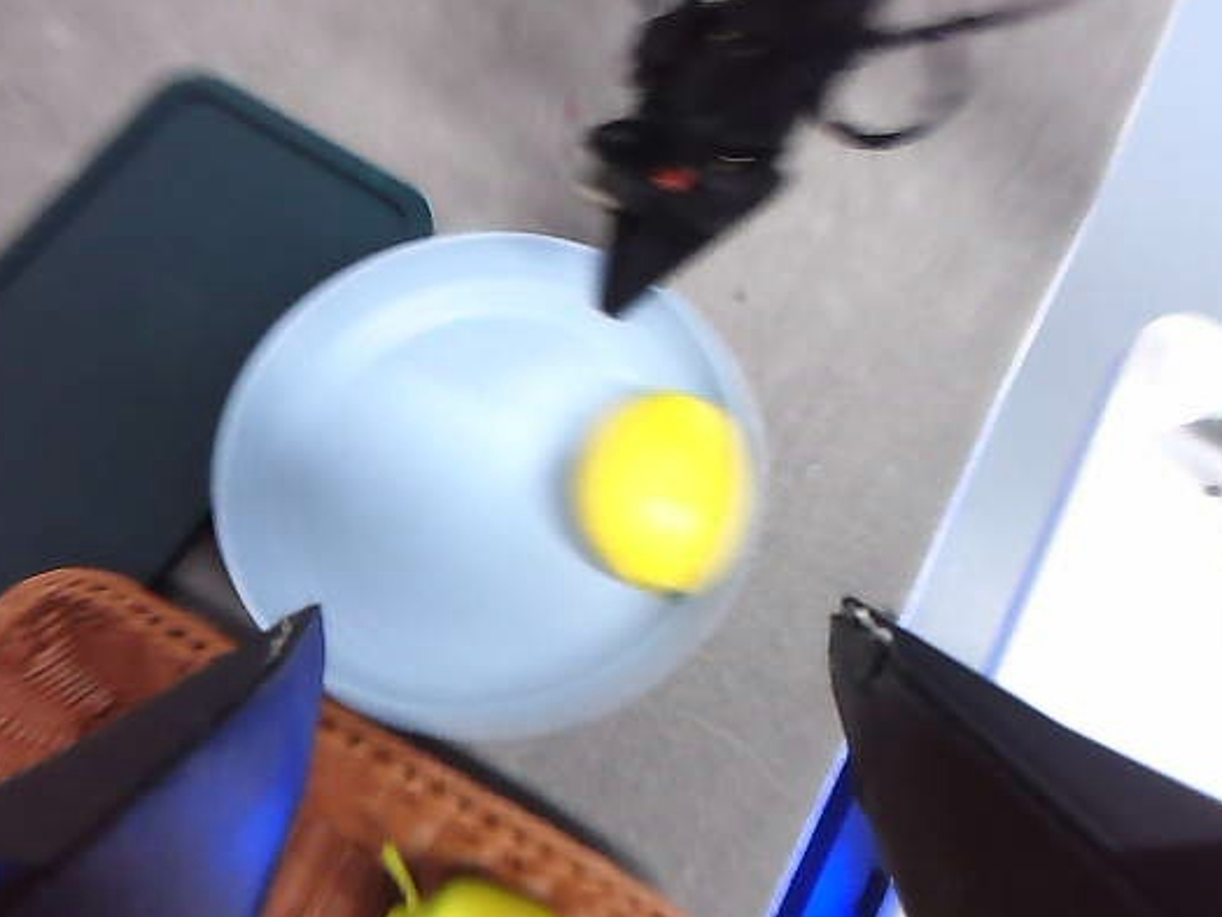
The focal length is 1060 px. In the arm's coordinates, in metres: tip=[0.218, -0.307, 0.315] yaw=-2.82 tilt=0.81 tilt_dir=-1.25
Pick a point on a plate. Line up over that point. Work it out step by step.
Plate: at (402, 493)
Spot straight below the gripper: (585, 840)
Offset right in the picture ~ -0.080 m
Offset up in the picture ~ 0.140 m
Picture right, in the arm's axes = (cos(yaw), sin(yaw)) = (cos(-2.82), sin(-2.82)) = (-0.949, -0.316)
Picture up, in the arm's axes = (-sin(yaw), cos(yaw)) = (0.316, -0.949)
Move = offset right * picture right + offset up * picture up = -0.080 * (-0.949, -0.316) + 0.140 * (0.316, -0.949) = (0.120, -0.108) m
Goal = tip + move = (0.218, -0.307) + (0.120, -0.108) = (0.338, -0.415) m
Length of the move = sqrt(0.120**2 + (-0.108)**2) = 0.161 m
Lined up before moving (within 0.02 m)? 0.161 >= 0.02, so no
